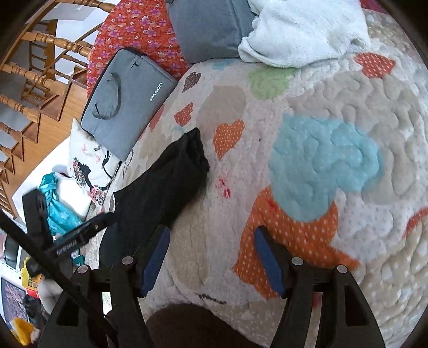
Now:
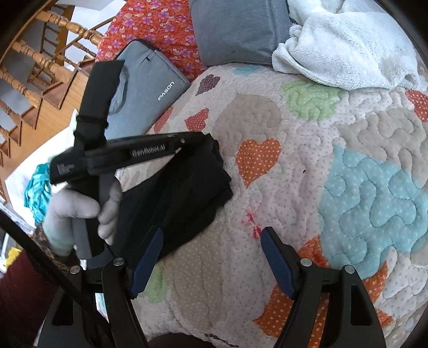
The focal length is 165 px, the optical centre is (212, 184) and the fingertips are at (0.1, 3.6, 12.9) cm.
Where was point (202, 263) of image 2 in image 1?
[190, 226]
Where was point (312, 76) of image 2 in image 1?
[268, 62]
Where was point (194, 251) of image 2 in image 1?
[184, 218]
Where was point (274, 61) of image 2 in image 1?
[240, 54]
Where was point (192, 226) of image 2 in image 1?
[181, 200]
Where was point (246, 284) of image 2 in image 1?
[222, 236]
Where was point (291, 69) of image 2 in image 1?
[254, 58]
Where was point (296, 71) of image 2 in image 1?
[257, 60]
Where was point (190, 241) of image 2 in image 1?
[181, 211]
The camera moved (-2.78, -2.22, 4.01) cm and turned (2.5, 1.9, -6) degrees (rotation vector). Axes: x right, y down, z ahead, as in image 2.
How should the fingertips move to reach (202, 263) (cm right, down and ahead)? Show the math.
Match in image 1: (190, 226)
Lens distortion: too large to triangulate
Depth ≈ 14.7 cm
Right of the camera ≈ -0.9 cm
Down from the camera ≈ 7.7 cm
Offset = (right, down, depth) − fingertips = (-0.9, 7.7, 14.7) − (0.1, 3.6, 12.9) = (-1.0, 4.1, 1.8) cm
Would the fingertips close on that exact spot? no
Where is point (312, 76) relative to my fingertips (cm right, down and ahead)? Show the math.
Match in image 1: (268, 62)
Lens distortion: too large to triangulate
Depth ≈ 12.6 cm
Right of the camera ≈ 10.9 cm
Down from the camera ≈ -11.7 cm
Offset = (right, down, depth) − fingertips = (10.9, -11.7, 12.6) − (0.1, 3.6, 12.9) = (10.8, -15.3, -0.3) cm
Would the fingertips close on that exact spot? no
